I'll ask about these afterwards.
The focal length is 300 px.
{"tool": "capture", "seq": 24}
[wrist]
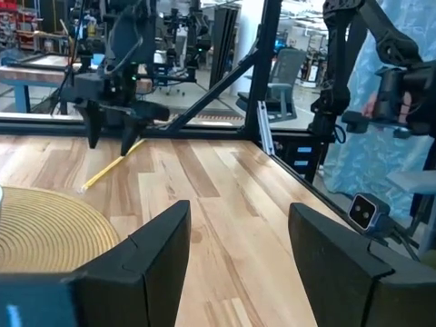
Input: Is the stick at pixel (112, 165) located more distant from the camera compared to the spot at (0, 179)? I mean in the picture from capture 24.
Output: yes
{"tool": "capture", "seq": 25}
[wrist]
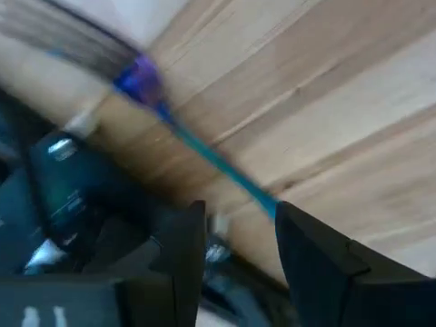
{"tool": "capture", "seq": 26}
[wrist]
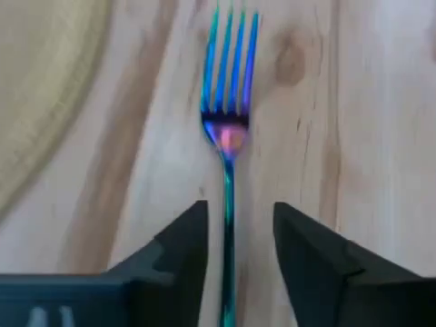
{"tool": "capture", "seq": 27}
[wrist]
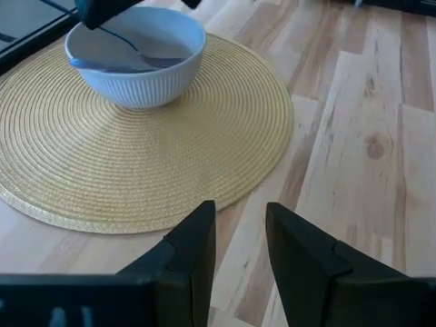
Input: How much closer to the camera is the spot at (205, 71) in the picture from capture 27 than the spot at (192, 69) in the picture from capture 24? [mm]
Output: 2920 mm
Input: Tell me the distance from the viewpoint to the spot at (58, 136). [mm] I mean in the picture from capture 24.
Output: 666 mm
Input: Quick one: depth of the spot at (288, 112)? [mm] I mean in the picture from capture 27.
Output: 358 mm
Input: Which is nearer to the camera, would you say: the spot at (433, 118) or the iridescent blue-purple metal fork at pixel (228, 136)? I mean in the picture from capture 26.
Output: the iridescent blue-purple metal fork at pixel (228, 136)
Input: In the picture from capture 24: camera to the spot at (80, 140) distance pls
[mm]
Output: 657 mm
